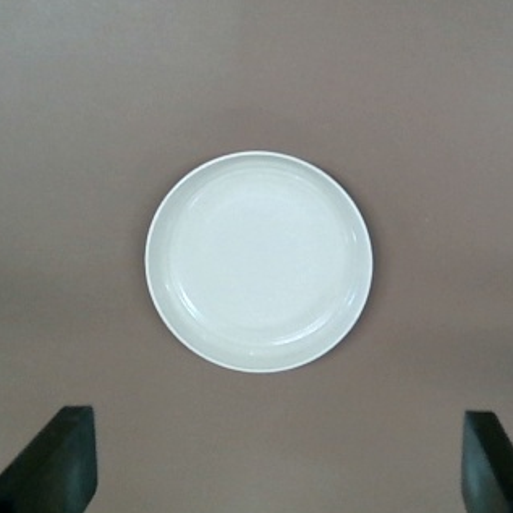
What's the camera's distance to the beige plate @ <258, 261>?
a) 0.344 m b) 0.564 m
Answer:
b
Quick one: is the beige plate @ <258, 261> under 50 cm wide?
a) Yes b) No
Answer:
a
